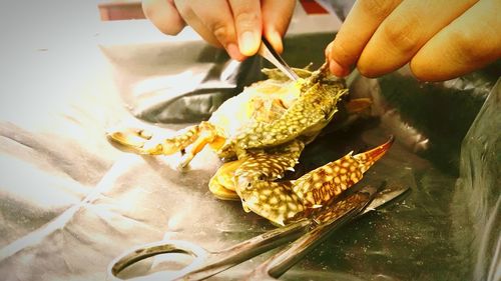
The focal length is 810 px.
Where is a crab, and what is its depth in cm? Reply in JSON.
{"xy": [268, 146], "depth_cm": 49.8}
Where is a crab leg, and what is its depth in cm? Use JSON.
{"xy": [302, 188], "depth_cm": 46.0}
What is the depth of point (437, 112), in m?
0.551
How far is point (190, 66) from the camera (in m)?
0.611
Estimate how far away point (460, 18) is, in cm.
42.5
